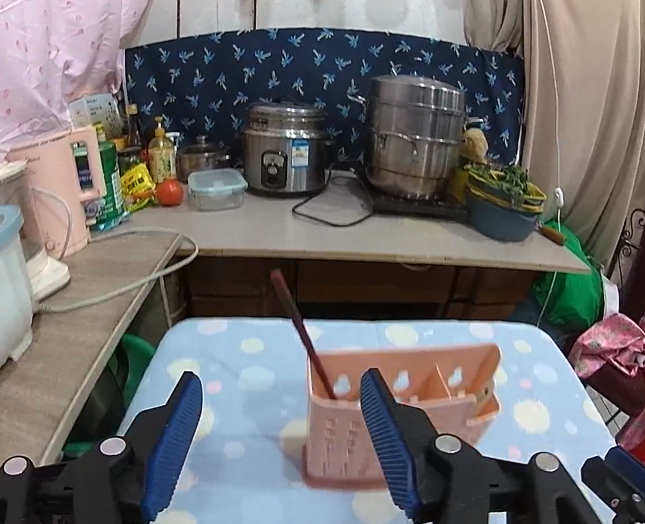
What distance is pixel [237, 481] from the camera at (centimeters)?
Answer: 31.2 cm
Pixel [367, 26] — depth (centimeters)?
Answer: 109.7 cm
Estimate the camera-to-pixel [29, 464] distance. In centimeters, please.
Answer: 5.0 cm
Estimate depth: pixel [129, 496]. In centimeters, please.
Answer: 5.4 cm
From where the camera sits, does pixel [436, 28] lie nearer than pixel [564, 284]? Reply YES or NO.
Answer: NO
